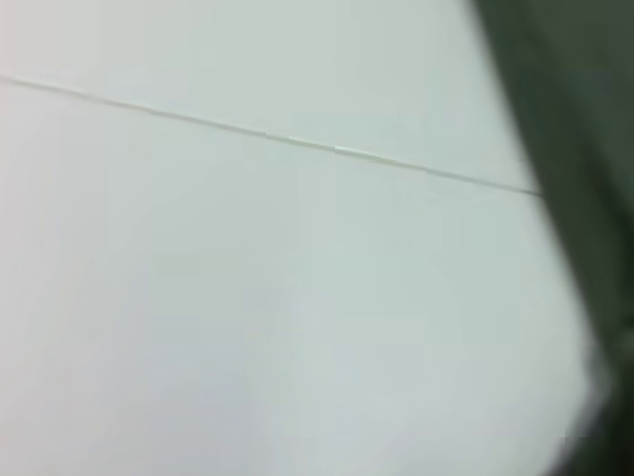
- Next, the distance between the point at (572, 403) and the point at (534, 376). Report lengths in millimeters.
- About 15 millimeters, straight-line.
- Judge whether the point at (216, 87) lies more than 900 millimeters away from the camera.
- no
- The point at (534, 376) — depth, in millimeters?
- Close to 286 millimeters.
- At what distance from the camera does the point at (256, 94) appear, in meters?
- 0.346 meters from the camera.
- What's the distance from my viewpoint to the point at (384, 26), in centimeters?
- I'd say 39.7 centimeters.
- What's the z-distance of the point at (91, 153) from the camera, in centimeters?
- Maybe 30.5 centimeters.
